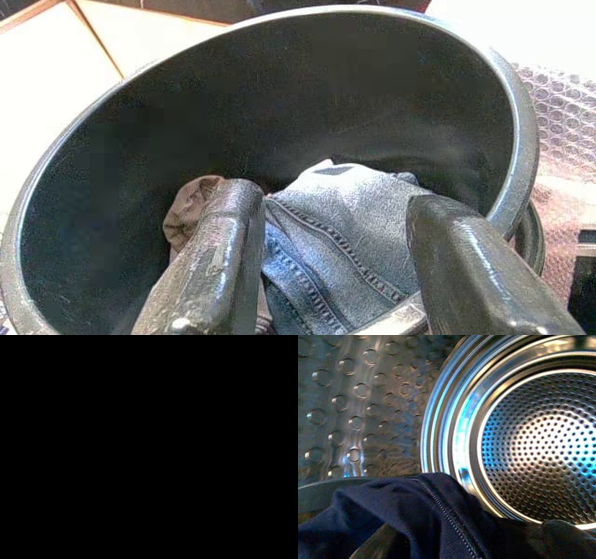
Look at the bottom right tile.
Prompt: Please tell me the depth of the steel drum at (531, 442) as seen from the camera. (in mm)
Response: 423 mm.

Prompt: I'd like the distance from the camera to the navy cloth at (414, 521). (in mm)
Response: 70 mm.

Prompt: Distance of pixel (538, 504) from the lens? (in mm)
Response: 411 mm.

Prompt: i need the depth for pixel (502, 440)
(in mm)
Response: 452 mm.

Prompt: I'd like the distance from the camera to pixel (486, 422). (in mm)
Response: 467 mm.

